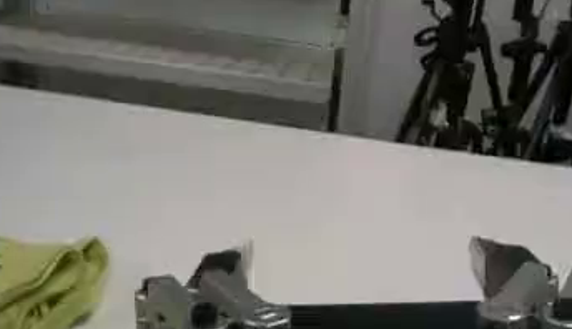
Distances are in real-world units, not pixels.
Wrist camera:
**Question:** Compute the norm of the vector from the spot at (87, 44) to the spot at (483, 95).
**Answer:** Straight line: 0.998 m.

**Question:** From where this photo was taken, how far away is the spot at (62, 170)?
**Answer:** 0.538 m.

**Question:** is the spot at (90, 198) behind the spot at (87, 44) depth-wise
**Answer:** no

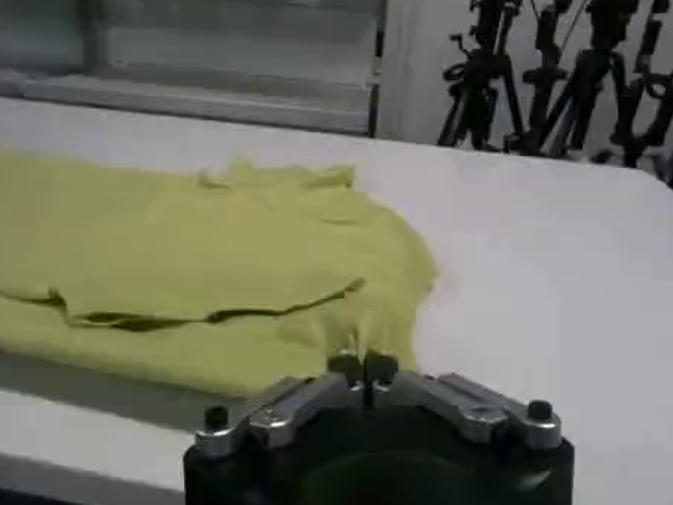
**Question:** Compute the norm of the vector from the spot at (89, 27) to the spot at (168, 302).
**Answer:** Straight line: 1.548 m.

**Question:** From where this photo was taken, how far away is the spot at (8, 398)?
**Answer:** 0.238 m.

**Question:** is the spot at (391, 336) behind the spot at (483, 82) depth-wise
**Answer:** no

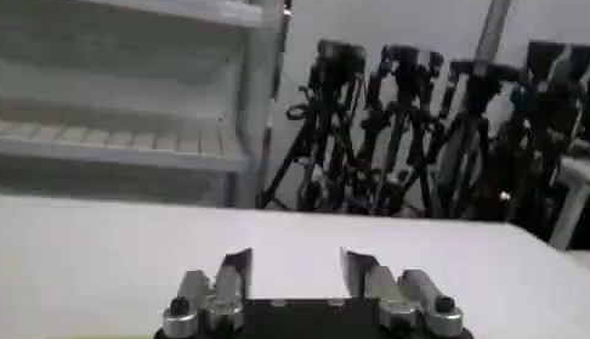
**Question:** Compute the norm of the vector from the spot at (75, 182) to the spot at (359, 29).
**Answer:** Straight line: 1.173 m.

**Question:** From where this photo was taken, how far away is the spot at (225, 180)?
**Answer:** 1.410 m.

**Question:** is the spot at (359, 29) behind the spot at (115, 212) depth-wise
**Answer:** yes

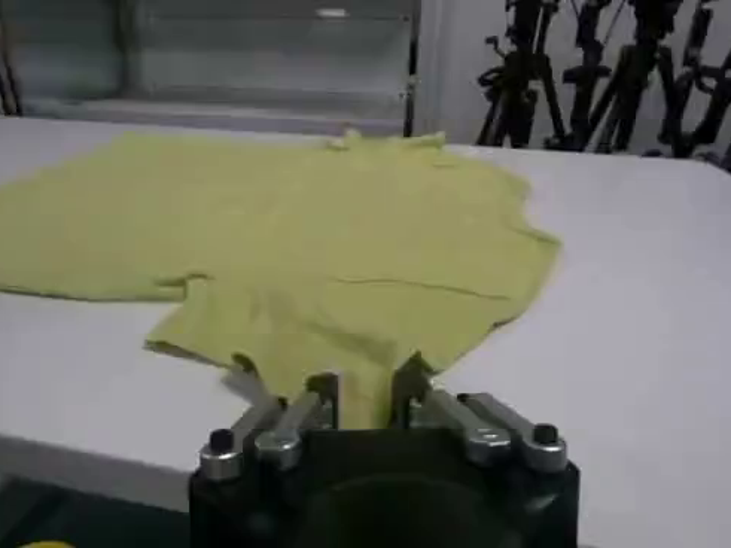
**Question:** Compute the norm of the vector from the spot at (511, 94) to the spot at (61, 99).
**Answer:** Straight line: 1.144 m.

**Question:** From where this photo was taken, how far away is the spot at (368, 173)?
**Answer:** 0.547 m.

**Question:** is the spot at (660, 118) behind the spot at (112, 63) depth-wise
**Answer:** no

